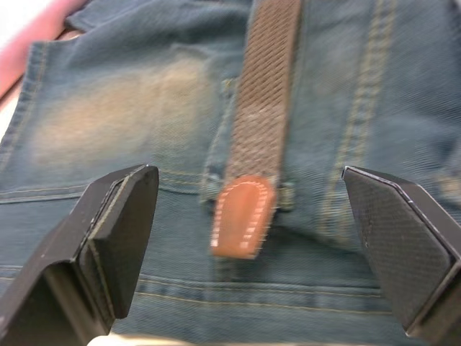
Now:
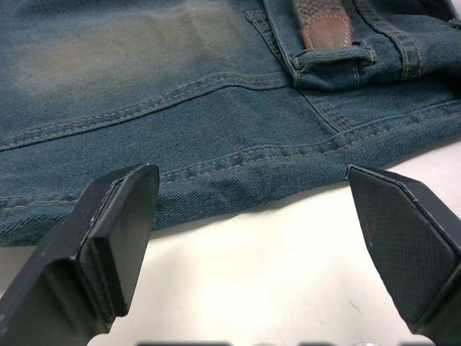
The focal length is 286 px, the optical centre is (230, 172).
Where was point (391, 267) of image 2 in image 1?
on the gripper
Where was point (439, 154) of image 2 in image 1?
out of view
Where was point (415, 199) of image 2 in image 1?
on the gripper
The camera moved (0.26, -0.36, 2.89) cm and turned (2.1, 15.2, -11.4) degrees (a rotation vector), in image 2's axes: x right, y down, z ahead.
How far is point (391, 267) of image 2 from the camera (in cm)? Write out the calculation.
Same point in image 1: it moves with the camera, so can't triangulate
Depth by eye ≈ 7.5 cm
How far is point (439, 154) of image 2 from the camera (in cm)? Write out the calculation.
Same point in image 1: out of view, so can't triangulate
Depth by eye ≈ 18.4 cm
